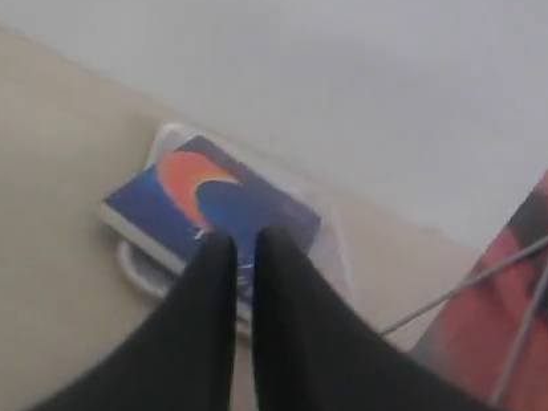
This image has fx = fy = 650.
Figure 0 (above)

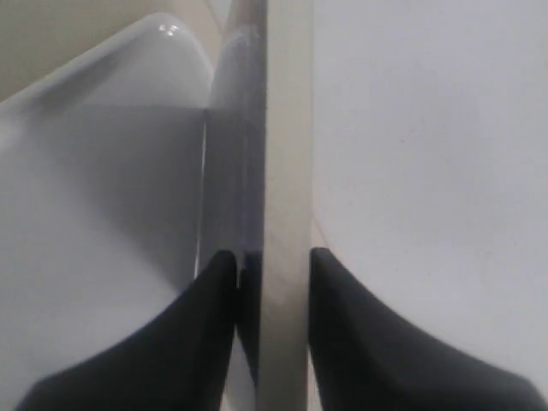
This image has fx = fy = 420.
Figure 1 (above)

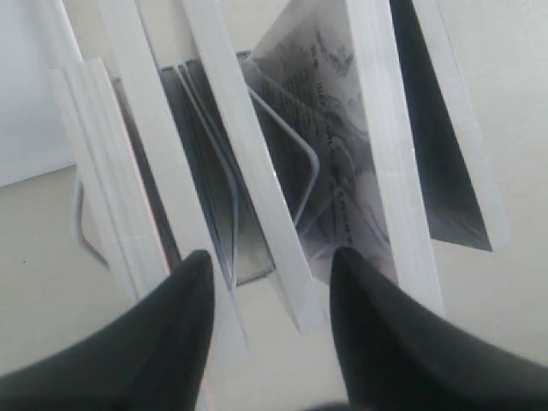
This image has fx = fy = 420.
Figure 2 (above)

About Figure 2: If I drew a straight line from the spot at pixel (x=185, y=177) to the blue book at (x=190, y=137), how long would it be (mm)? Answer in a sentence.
It comes to 218 mm.

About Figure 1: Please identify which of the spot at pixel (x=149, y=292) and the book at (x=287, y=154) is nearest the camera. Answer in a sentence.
Pretty sure it's the book at (x=287, y=154).

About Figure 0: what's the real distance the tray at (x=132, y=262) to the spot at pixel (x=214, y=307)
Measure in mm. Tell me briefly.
roughly 366 mm

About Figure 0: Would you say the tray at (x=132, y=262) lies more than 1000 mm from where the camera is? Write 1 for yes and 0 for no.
0

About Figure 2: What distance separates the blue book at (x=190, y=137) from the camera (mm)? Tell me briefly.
Around 344 mm.

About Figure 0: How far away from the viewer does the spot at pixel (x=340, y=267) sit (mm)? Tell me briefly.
Roughly 588 mm from the viewpoint.

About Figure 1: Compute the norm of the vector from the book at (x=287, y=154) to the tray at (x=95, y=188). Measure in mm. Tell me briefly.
Roughly 181 mm.

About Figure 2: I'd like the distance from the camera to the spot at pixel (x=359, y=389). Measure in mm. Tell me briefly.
Looks like 94 mm.

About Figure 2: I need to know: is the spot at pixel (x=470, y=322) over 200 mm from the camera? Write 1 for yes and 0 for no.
1

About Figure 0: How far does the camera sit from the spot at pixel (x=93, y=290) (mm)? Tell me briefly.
Roughly 416 mm from the viewpoint.

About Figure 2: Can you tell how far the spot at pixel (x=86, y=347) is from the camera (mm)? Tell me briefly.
Somewhere near 68 mm.

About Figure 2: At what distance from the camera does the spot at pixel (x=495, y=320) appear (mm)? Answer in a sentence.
Its depth is about 410 mm.

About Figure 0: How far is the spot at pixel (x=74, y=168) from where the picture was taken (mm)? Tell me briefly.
Maybe 509 mm.

